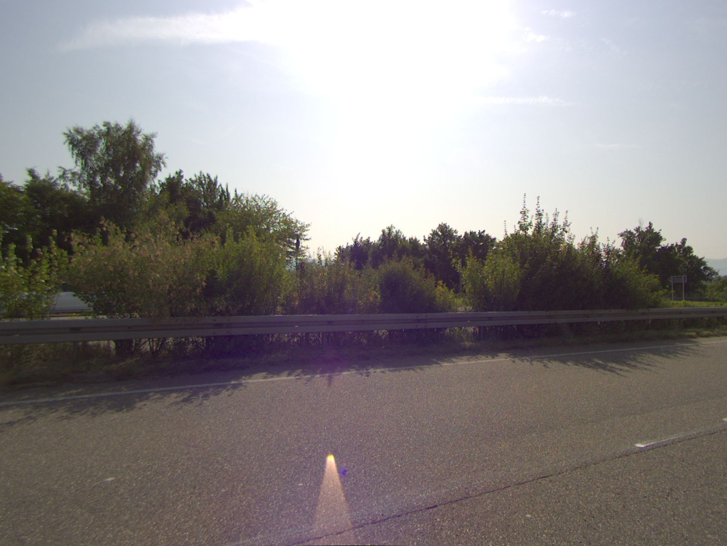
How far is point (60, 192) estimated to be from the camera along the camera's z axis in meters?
26.7

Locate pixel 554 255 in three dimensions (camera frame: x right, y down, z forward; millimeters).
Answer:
(4914, -436, 11665)

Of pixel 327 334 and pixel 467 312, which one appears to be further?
pixel 467 312

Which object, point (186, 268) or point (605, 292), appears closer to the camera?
point (186, 268)

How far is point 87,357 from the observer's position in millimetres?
6527

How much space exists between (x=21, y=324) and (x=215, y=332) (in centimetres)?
254

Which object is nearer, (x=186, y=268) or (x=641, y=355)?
(x=186, y=268)

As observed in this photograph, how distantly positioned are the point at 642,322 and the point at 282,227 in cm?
2840

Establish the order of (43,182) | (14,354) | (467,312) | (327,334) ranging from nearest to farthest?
(14,354) → (327,334) → (467,312) → (43,182)

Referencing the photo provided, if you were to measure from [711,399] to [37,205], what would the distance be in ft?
101

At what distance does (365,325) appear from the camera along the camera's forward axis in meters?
8.56

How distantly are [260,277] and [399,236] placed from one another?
188ft

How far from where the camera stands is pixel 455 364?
25.0 feet

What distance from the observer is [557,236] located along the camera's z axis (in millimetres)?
10901

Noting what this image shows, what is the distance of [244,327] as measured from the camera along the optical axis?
24.2ft

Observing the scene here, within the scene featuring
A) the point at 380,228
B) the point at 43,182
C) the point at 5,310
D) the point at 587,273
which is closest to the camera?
the point at 5,310

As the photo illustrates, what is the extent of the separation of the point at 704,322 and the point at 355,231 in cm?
5413

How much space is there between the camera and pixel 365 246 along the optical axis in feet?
218

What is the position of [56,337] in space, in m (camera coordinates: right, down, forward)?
(-4.26, 0.86, 6.11)

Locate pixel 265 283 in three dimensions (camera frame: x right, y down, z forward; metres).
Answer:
(-1.86, 0.19, 8.43)

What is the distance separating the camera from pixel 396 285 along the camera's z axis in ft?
30.0

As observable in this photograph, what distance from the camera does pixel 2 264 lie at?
6.50 m

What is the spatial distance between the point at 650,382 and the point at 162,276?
24.5 ft
